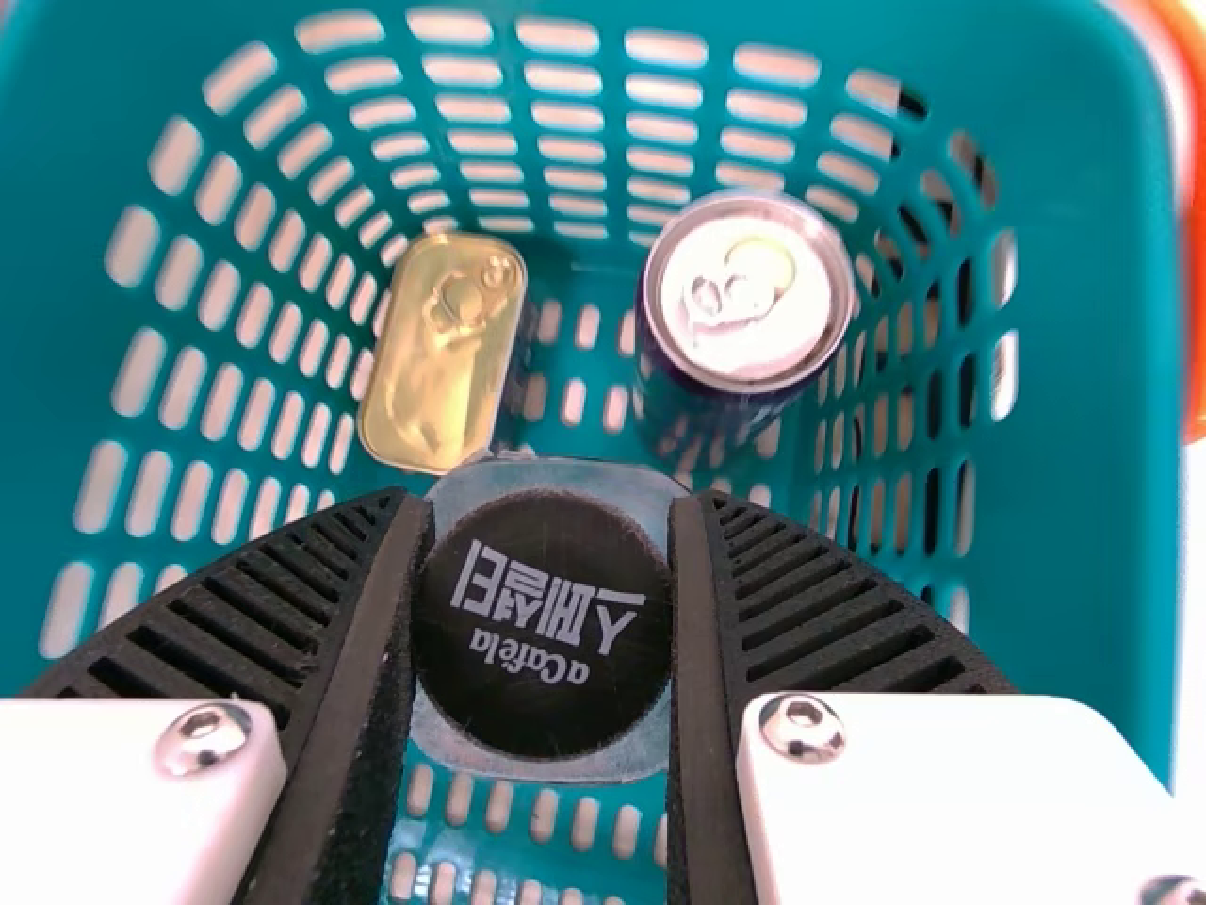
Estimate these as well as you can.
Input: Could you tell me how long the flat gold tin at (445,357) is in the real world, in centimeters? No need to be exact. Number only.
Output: 10
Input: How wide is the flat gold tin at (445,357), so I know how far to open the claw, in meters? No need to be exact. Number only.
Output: 0.06
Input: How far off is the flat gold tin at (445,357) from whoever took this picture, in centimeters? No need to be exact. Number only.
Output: 30
